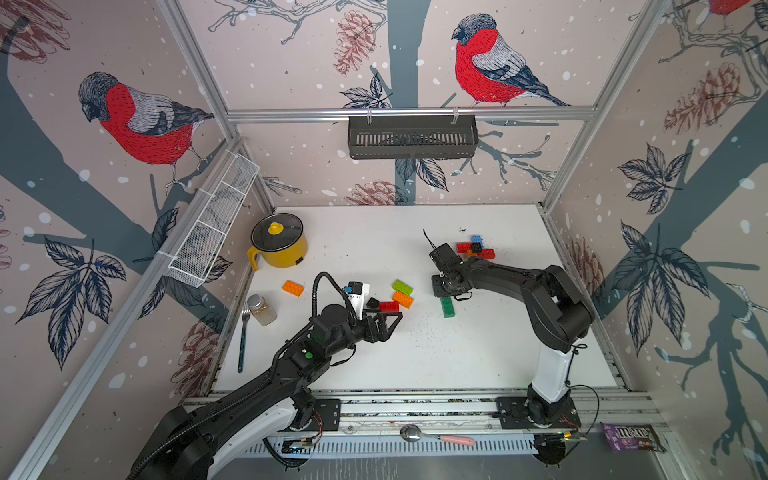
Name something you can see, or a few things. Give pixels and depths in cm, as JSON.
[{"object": "yellow pot with black lid", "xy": [279, 239], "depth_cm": 98.6}, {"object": "purple candy packet", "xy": [639, 437], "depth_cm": 69.6}, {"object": "small glass spice jar", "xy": [261, 310], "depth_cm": 85.3}, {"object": "white wire mesh shelf", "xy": [194, 253], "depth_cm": 81.1}, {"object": "spoon with pink handle", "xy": [408, 433], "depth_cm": 73.5}, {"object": "orange lego brick", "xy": [298, 291], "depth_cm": 96.8}]
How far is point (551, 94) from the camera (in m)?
0.917
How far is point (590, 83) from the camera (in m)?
0.889
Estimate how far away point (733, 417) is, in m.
0.580
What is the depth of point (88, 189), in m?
0.553
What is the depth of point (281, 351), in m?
0.613
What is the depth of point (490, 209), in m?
1.255
